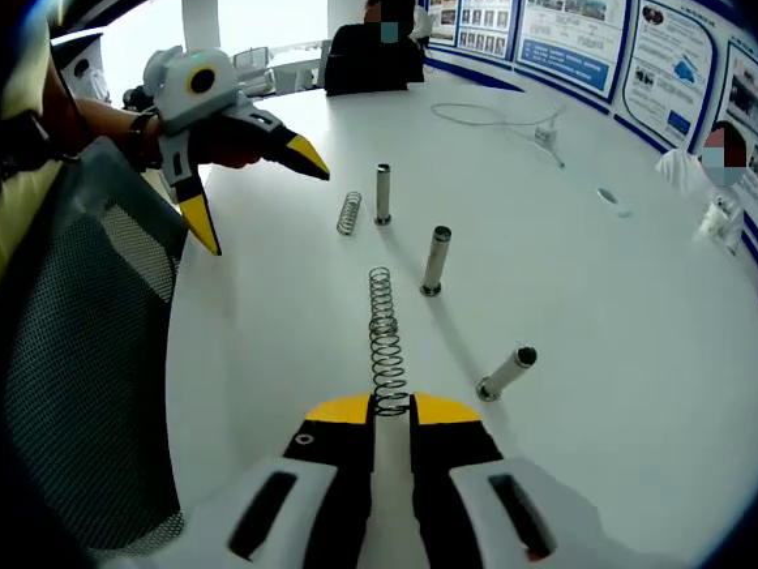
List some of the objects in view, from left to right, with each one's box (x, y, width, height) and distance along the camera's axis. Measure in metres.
1. silver metal pin: [374, 163, 17, 63]; 0.243 m
2. silver metal pin: [420, 226, 31, 70]; 0.197 m
3. silver metal pin: [476, 347, 62, 55]; 0.145 m

